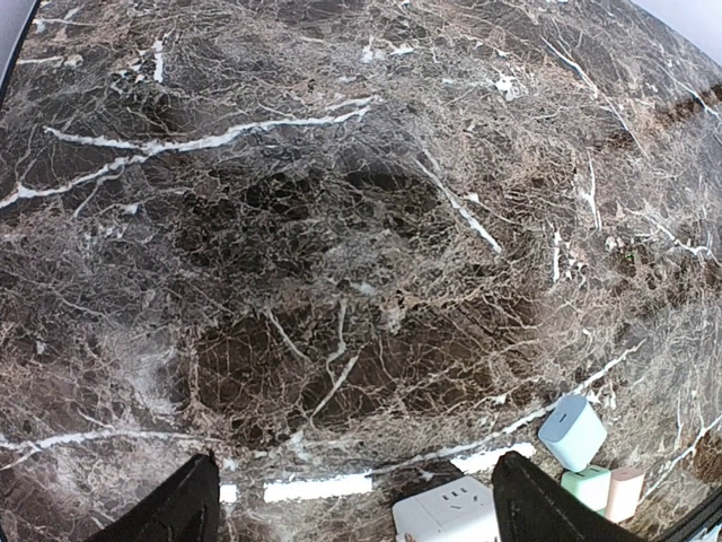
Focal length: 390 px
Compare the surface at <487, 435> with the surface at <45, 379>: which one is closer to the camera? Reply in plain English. The surface at <45, 379> is in front.
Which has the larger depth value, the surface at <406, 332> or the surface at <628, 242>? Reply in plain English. The surface at <628, 242> is deeper.
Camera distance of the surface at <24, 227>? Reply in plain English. Looks like 0.187 m.
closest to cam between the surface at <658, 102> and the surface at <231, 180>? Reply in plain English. Closer: the surface at <231, 180>
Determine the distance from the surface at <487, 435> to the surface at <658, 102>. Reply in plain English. Around 0.432 m, point to point.
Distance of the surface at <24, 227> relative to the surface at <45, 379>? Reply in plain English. roughly 0.098 m
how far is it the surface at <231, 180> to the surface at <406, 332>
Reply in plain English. roughly 0.140 m
